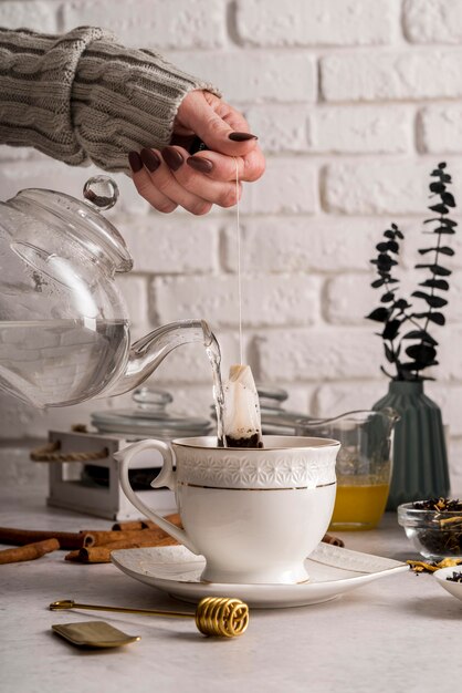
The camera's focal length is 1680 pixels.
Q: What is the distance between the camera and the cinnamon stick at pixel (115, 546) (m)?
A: Around 1.006 m.
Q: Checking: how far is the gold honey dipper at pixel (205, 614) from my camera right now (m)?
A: Around 0.794 m.
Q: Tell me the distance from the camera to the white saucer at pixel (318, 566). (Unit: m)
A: Around 0.910 m.
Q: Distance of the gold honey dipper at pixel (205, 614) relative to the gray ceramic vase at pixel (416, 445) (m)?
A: Around 0.406 m.
